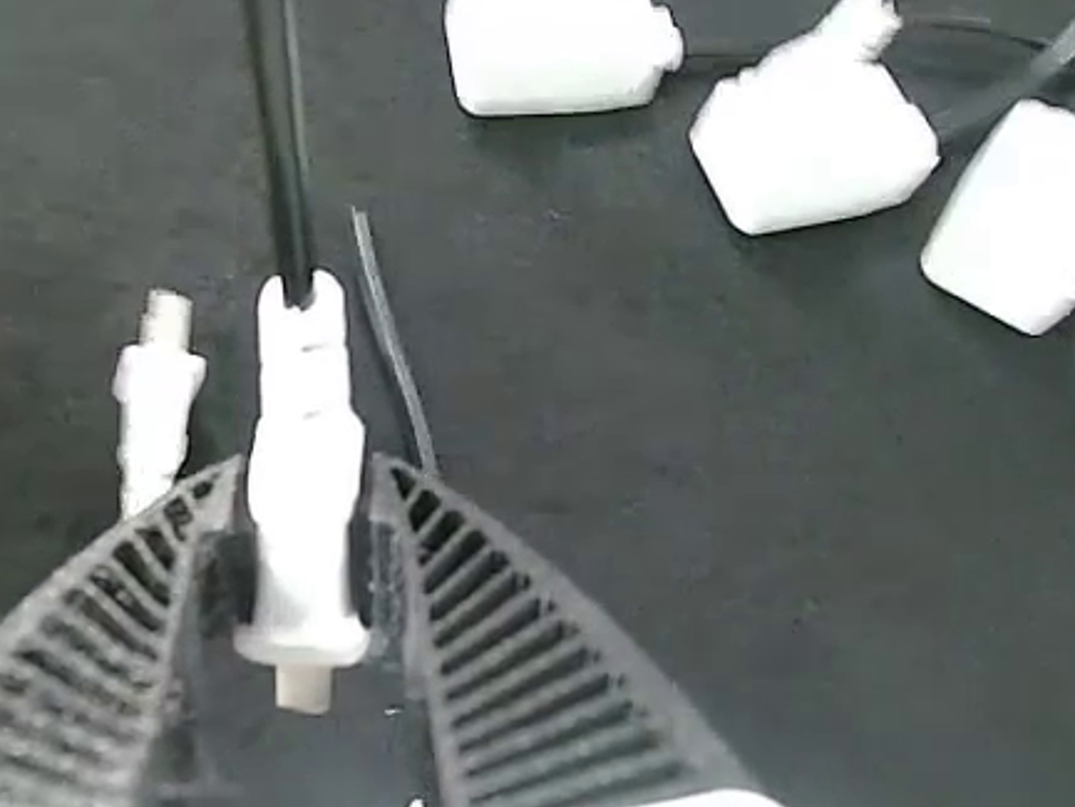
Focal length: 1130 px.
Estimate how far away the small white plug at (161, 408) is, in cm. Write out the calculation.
Actual size ≈ 1.6 cm
Edge pixels: (117, 398), (188, 414)
Size in pixels = √((188 - 117)² + (414 - 398)²) = 73 px
Depth = focal length · actual size / size in pixels = 1130 · 1.6 / 73 = 24.8 cm
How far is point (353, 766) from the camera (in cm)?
21.2
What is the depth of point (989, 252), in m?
0.258
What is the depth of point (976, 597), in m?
0.232
